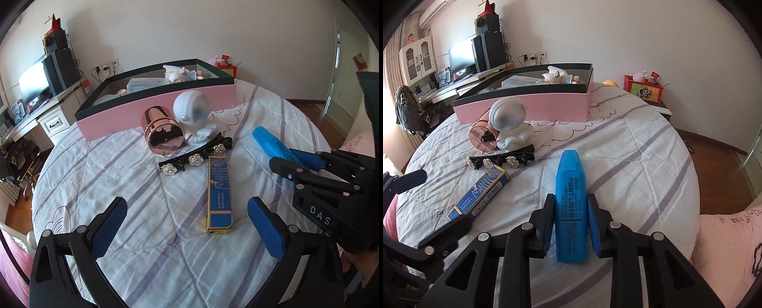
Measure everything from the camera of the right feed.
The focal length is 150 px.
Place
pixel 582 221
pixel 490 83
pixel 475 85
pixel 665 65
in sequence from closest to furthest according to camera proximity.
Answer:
1. pixel 582 221
2. pixel 490 83
3. pixel 475 85
4. pixel 665 65

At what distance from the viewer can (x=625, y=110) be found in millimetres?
238

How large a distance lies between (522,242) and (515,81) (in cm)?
32.1

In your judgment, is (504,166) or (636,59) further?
(636,59)

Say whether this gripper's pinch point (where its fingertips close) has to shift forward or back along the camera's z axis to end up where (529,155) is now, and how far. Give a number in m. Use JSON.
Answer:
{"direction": "forward", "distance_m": 0.028}

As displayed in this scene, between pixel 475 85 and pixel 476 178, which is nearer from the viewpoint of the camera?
pixel 476 178

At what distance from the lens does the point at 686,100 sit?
1.09 m

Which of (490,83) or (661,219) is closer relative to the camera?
(661,219)

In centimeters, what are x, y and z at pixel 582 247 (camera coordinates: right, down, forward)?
(0.9, 5.9, 8.9)

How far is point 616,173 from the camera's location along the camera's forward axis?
14.1 centimetres

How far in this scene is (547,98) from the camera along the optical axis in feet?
0.65

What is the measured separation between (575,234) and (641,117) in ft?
0.69

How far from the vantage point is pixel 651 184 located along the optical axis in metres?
0.13

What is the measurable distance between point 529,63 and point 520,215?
1.50 m

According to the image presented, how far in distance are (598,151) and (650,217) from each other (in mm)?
93

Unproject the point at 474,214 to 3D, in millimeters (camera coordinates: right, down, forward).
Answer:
(-89, 48, 109)

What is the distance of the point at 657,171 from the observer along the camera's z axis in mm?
139

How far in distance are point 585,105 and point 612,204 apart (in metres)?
0.14

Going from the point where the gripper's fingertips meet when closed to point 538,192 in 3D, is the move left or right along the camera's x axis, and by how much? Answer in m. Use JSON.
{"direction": "left", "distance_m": 0.030}

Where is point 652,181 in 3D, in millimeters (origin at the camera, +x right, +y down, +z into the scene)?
(84, 19, 130)

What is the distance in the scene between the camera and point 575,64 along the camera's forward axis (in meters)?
0.34

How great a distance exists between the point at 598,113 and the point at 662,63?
1.37 m

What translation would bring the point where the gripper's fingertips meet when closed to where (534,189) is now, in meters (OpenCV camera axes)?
(-0.035, -0.011, 0.005)

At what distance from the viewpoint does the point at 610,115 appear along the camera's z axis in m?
0.22

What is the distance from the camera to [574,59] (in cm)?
110.7

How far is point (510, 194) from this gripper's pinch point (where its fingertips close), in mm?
59

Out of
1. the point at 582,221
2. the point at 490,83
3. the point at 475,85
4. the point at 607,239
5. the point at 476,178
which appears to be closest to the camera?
the point at 607,239
